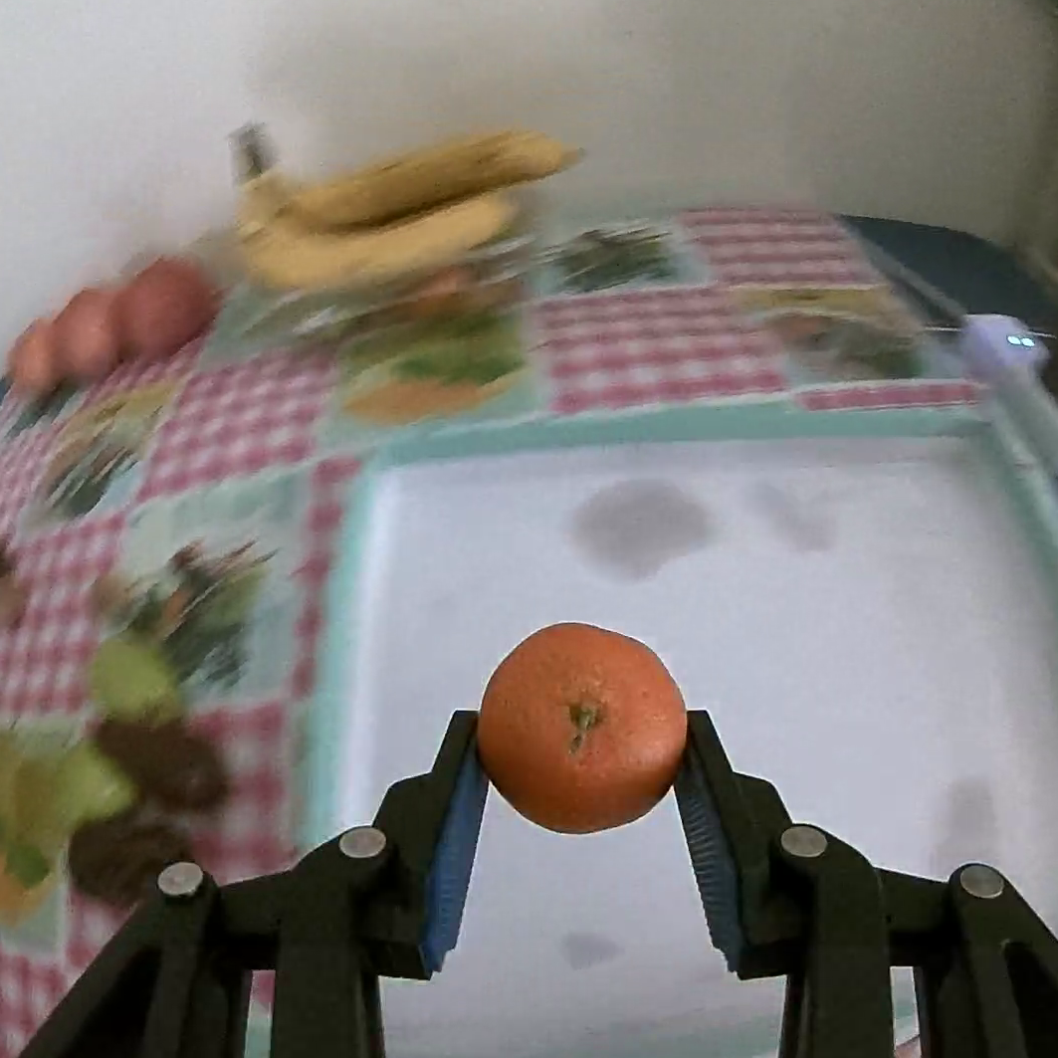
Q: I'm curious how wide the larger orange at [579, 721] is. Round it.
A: 4 centimetres
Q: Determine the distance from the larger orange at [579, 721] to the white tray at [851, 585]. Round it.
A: 17 centimetres
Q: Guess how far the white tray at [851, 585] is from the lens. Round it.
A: 23 centimetres
